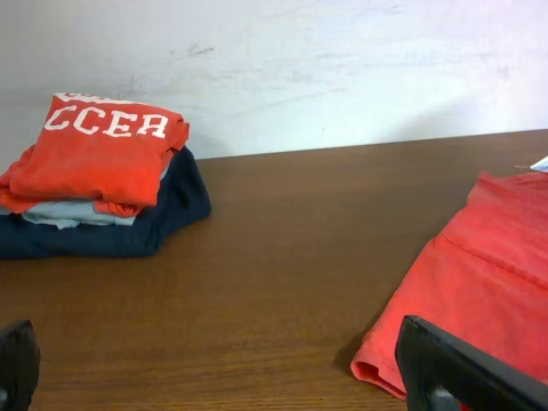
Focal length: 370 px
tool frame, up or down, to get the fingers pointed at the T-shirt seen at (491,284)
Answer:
down
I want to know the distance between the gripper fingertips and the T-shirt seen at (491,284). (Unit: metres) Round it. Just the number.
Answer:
0.33
